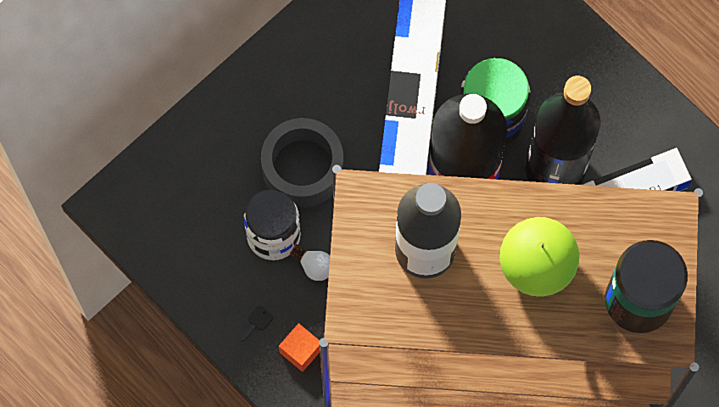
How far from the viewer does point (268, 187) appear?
276.9 cm

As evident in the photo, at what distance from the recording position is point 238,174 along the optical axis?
9.130 ft

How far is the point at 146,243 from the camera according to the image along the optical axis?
2756mm

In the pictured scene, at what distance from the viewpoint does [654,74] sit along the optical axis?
2823 mm

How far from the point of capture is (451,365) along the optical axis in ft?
8.229

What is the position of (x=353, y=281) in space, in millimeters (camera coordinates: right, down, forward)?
(-6, 84, 2341)

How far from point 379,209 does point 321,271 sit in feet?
1.185

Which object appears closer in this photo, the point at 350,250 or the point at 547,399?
the point at 350,250

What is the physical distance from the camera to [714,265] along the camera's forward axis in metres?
2.747

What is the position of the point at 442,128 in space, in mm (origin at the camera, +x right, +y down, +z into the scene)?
(96, -87, 2535)

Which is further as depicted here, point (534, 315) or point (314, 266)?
point (314, 266)

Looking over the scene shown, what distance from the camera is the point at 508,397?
2691 mm

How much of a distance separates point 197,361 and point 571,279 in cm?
135.2

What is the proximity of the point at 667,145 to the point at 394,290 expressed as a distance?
60.3cm

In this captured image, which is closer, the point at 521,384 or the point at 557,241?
the point at 557,241

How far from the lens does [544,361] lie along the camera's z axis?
2510 mm

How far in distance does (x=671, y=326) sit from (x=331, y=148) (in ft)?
1.935
